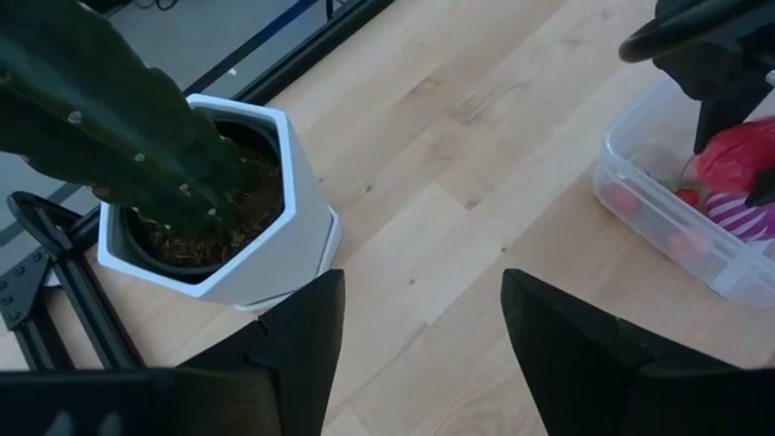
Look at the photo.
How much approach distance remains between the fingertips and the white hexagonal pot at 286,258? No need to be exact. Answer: about 15cm
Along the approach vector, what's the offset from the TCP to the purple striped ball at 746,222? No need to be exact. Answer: about 18cm
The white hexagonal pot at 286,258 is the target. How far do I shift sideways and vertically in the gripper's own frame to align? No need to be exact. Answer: left: 8cm, then down: 6cm
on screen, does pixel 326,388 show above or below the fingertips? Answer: below
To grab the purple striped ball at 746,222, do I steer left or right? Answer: right
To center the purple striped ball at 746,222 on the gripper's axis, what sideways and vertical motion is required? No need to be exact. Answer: right: 25cm, then down: 4cm
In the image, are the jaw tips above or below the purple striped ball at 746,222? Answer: below
